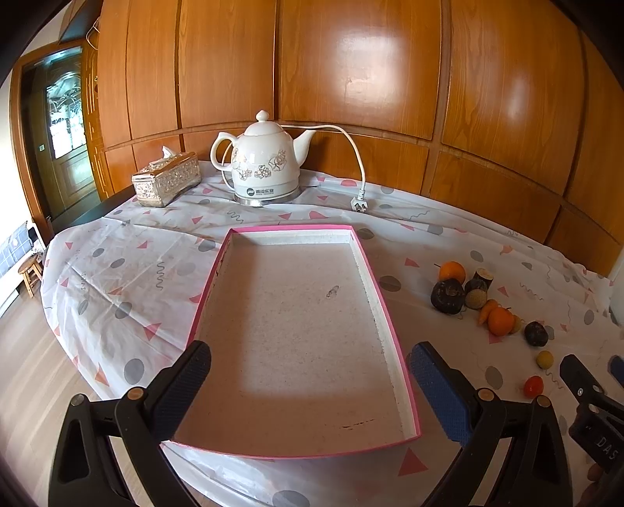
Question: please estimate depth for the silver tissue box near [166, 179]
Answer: about 48.4cm

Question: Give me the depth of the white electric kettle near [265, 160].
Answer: about 42.1cm

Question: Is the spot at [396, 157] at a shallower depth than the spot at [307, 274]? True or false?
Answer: false

